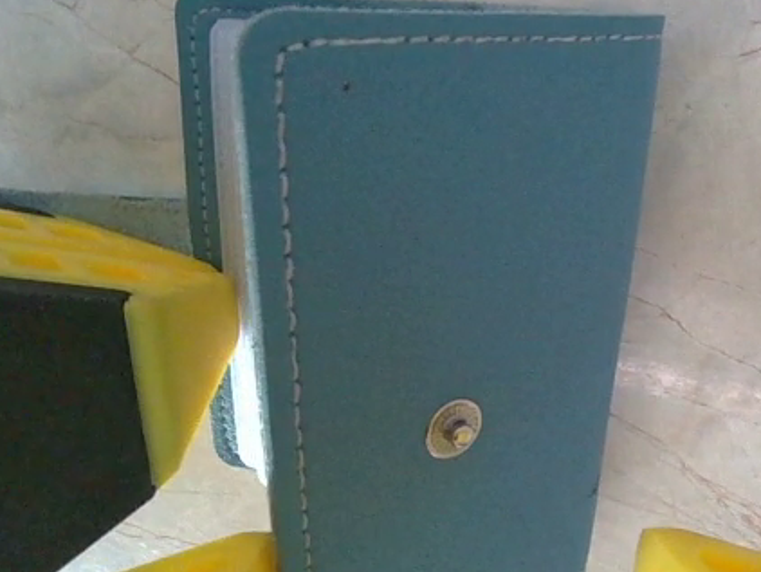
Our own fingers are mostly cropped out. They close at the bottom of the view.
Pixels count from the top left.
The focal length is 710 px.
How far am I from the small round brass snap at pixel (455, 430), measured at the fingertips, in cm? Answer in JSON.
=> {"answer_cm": 1.8}
